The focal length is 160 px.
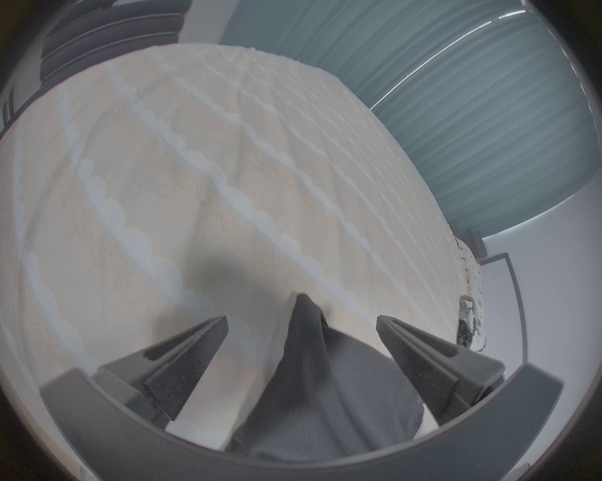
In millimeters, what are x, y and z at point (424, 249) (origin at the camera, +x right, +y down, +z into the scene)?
(324, 23, 362)

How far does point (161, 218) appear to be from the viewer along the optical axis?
0.084 meters

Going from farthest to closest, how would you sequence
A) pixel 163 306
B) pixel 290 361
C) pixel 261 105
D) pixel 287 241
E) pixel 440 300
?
pixel 440 300 > pixel 261 105 > pixel 287 241 > pixel 290 361 > pixel 163 306

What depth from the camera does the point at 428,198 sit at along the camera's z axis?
70.3 cm

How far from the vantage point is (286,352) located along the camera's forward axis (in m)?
0.104

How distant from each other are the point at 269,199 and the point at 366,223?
0.142 metres

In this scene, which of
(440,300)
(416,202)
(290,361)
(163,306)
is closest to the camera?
(163,306)

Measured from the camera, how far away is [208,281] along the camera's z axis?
9.1 cm

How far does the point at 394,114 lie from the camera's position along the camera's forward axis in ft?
3.062

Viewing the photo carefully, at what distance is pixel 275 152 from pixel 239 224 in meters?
0.100

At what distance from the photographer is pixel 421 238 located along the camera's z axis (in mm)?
372

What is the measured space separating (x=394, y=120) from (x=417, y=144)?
26.2 centimetres

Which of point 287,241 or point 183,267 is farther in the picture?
point 287,241

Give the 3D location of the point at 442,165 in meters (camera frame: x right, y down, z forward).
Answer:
(1.177, -0.623, 1.000)

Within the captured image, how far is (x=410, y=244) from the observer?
0.993 feet

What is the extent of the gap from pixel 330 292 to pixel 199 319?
10.7 centimetres

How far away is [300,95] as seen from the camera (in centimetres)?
27.3

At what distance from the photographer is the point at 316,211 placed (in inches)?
6.57

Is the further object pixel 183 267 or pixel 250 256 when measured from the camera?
pixel 250 256

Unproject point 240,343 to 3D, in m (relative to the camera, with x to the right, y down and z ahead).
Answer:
(-0.038, 0.065, 0.090)

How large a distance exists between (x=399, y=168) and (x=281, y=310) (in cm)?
61.5

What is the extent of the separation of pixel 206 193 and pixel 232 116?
4.49 inches

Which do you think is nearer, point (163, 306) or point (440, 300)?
point (163, 306)
